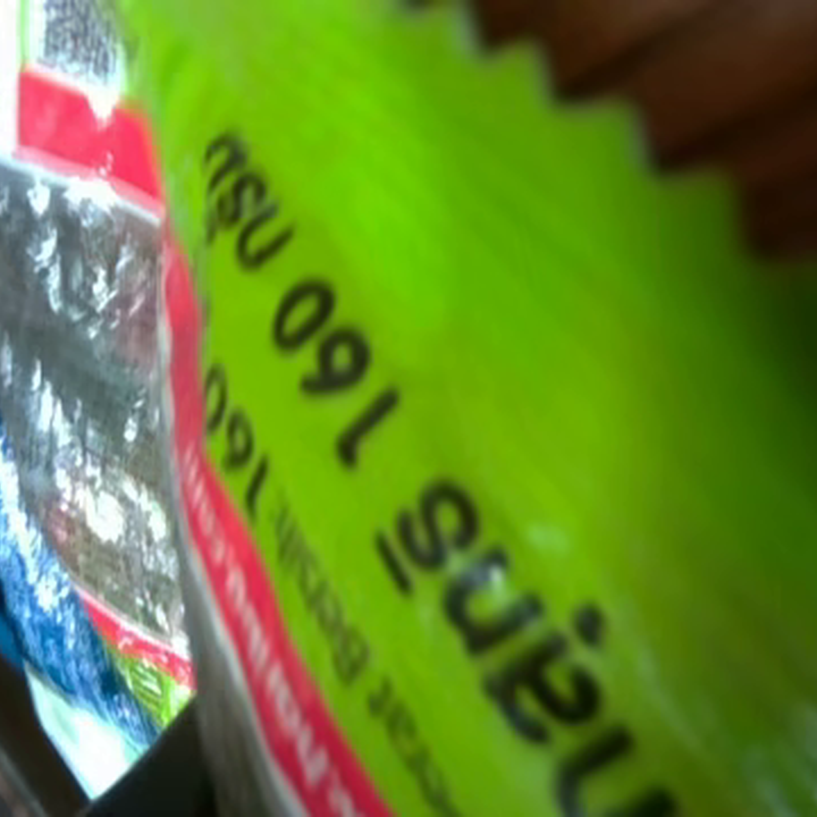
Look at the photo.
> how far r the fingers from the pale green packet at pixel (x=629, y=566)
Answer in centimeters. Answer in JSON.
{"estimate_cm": 5.1}
